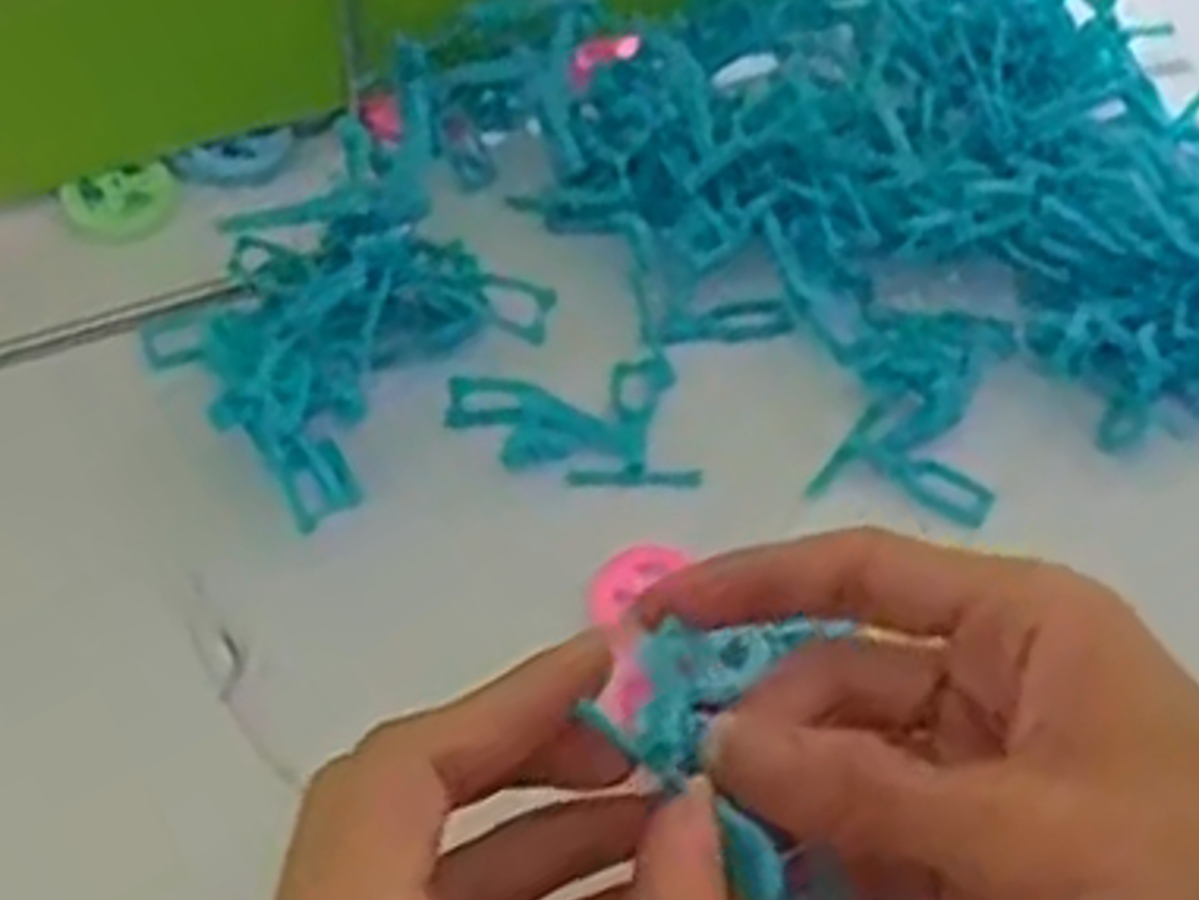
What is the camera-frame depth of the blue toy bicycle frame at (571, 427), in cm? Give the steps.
Opposite edges: (444, 410), (673, 383)
Real size across the view ≈ 5.8 cm
Apparent size = √((673 − 444)² + (410 − 383)²) = 231 px
Focal length ≈ 1800 px
Distance from the camera = focal length × real size ÷ apparent size = 1800 × 5.8 ÷ 231 = 45.2 cm
